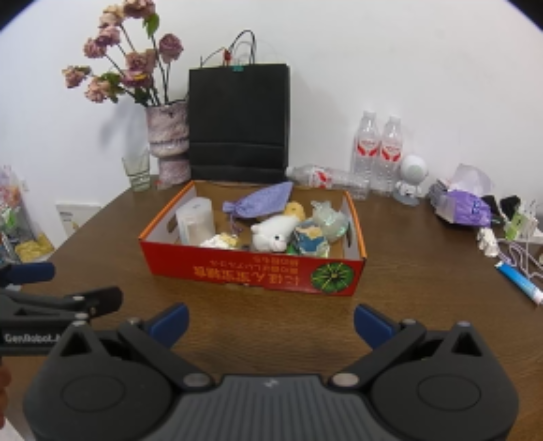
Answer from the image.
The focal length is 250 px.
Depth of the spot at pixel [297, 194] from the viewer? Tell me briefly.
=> About 52.7 centimeters.
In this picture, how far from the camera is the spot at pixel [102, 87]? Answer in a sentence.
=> It's about 46.6 centimeters away.
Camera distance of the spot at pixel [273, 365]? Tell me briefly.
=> Approximately 25.9 centimeters.
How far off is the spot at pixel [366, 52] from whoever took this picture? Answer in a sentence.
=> I'd estimate 52.9 centimeters.
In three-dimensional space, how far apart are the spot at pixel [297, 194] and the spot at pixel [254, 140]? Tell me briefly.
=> Roughly 18.7 centimeters in a straight line.
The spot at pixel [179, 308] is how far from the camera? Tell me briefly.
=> About 11.3 centimeters.
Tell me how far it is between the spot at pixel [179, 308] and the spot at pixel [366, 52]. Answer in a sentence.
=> My estimate is 70.8 centimeters.
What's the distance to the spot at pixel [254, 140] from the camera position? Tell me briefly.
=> 60.3 centimeters or so.
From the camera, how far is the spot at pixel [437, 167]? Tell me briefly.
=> Around 63.5 centimeters.
